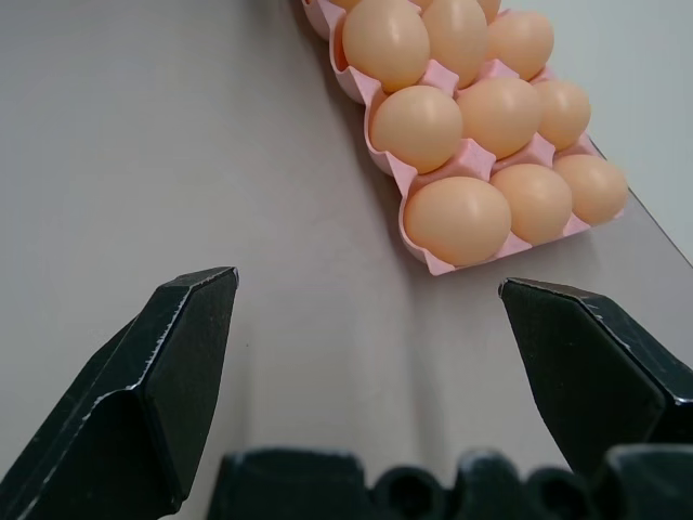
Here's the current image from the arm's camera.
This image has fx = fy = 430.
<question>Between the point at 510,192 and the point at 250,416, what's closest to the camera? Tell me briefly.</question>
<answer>The point at 250,416.</answer>
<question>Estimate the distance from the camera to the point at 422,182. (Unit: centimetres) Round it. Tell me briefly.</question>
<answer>Roughly 19 centimeters.</answer>
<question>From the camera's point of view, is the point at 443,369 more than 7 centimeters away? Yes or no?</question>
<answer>Yes.</answer>
